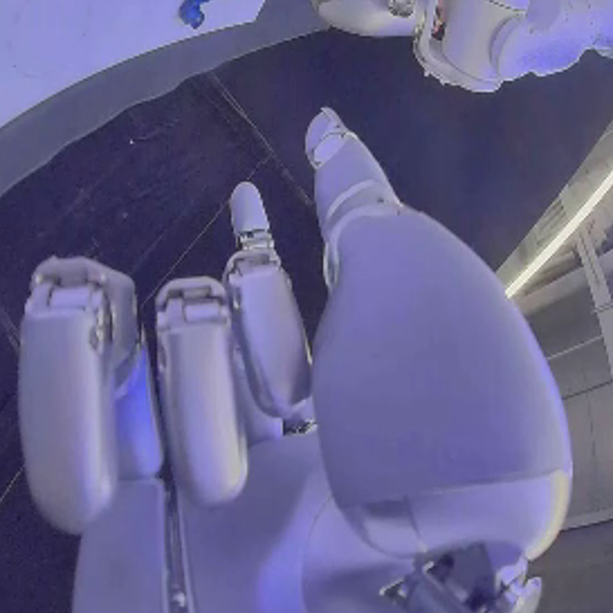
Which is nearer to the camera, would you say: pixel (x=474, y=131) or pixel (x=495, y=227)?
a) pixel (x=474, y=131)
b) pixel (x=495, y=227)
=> a
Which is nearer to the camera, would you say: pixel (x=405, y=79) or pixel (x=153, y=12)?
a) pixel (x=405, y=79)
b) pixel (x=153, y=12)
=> b
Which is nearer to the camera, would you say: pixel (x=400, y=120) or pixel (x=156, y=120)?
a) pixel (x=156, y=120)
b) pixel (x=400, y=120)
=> a
